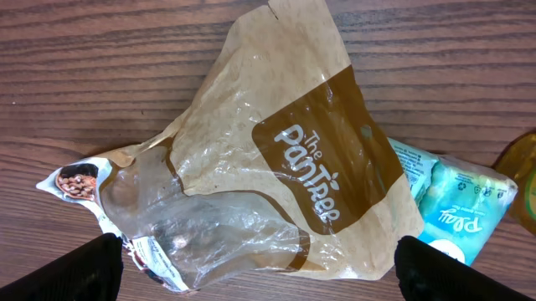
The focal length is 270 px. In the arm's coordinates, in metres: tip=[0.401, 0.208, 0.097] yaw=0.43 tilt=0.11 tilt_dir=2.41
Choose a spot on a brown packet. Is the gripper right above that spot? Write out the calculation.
Brown packet: pixel (265, 187)
Spot straight below the gripper: (269, 188)
Gap right in the image: about -0.003 m
Gap up in the image: about -0.001 m
Image right, in the arm's axes = (cos(yaw), sin(yaw)) = (cos(0.43), sin(0.43)) = (0.909, 0.417)
Image up, in the arm's axes = (-sin(yaw), cos(yaw)) = (-0.417, 0.909)
Move = gap right * image right + gap up * image up = -0.003 * (0.909, 0.417) + (-0.001) * (-0.417, 0.909) = (-0.002, -0.002) m
New position = tip + move = (0.401, 0.208) + (-0.002, -0.002) = (0.399, 0.206) m
Length of the move = sqrt((-0.002)^2 + (-0.002)^2) = 0.003 m
Lined up (within 0.02 m)? 0.003 < 0.02, so yes
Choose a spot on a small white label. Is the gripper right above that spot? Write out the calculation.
Small white label: pixel (149, 252)
Spot straight below the gripper: (269, 188)
Gap right in the image: about -0.084 m
Gap up in the image: about -0.066 m
Image right, in the arm's axes = (cos(yaw), sin(yaw)) = (cos(0.43), sin(0.43)) = (0.909, 0.417)
Image up, in the arm's axes = (-sin(yaw), cos(yaw)) = (-0.417, 0.909)
Move = gap right * image right + gap up * image up = -0.084 * (0.909, 0.417) + (-0.066) * (-0.417, 0.909) = (-0.049, -0.095) m
New position = tip + move = (0.401, 0.208) + (-0.049, -0.095) = (0.352, 0.113) m
Length of the move = sqrt((-0.049)^2 + (-0.095)^2) = 0.107 m
Lined up (within 0.02 m)? 0.107 >= 0.02, so no
